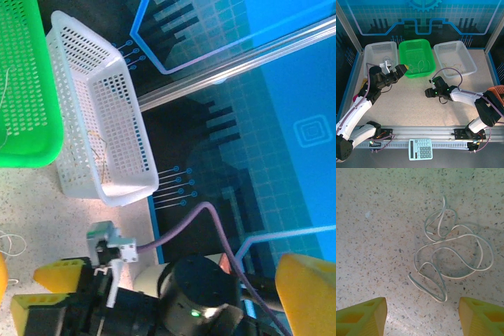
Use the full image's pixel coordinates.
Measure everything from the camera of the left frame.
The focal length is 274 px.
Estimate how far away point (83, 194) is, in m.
0.459
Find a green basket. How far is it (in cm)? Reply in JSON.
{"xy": [18, 155], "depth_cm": 31.3}
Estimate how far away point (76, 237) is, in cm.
50.1
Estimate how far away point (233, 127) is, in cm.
80.4
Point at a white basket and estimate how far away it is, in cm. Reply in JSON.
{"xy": [123, 106], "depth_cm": 66.4}
